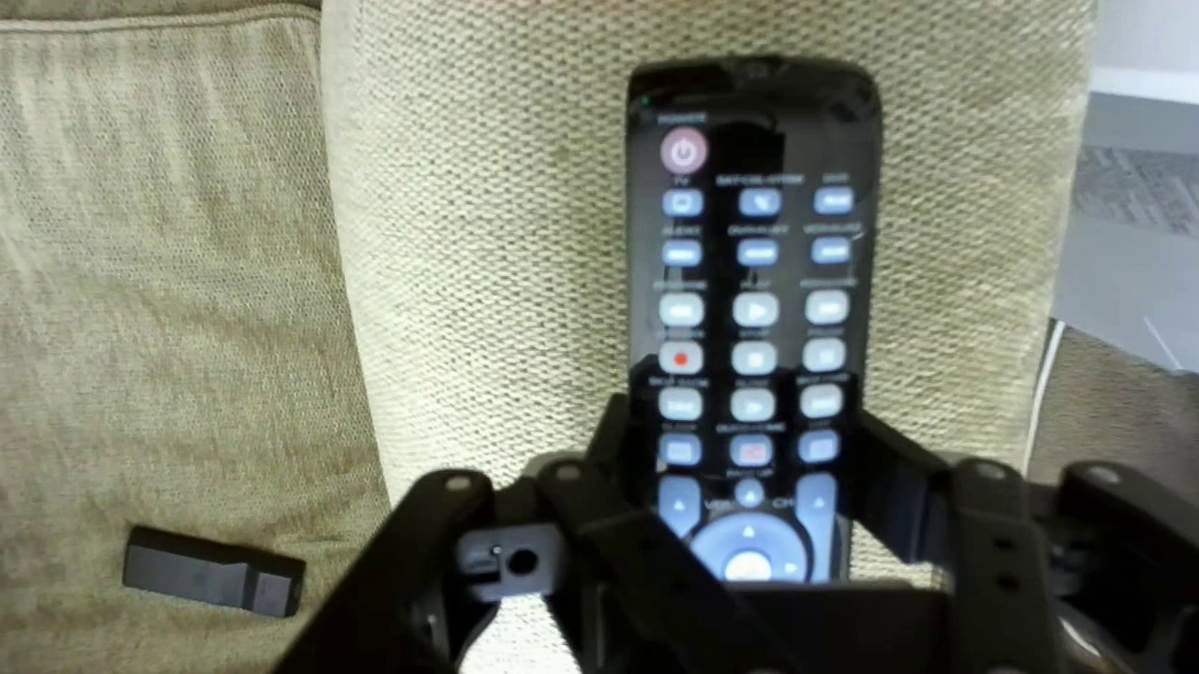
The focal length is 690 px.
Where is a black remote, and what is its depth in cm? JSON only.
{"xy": [755, 129], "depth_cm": 12.7}
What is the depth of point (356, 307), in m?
0.280
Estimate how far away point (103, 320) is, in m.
0.470
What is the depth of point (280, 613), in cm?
53.6
